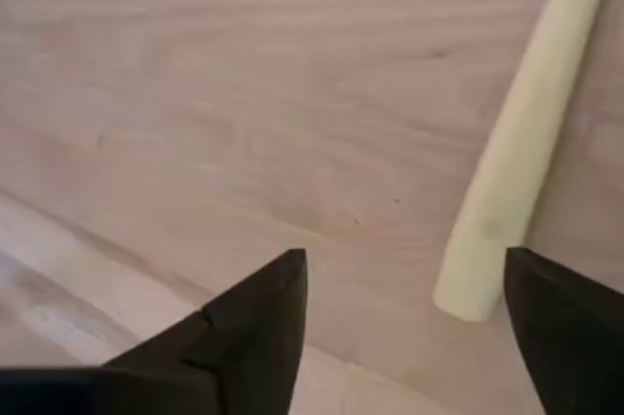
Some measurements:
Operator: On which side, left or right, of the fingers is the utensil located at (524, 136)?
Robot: right
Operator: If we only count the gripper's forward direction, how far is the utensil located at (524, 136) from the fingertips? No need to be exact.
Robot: 4 centimetres
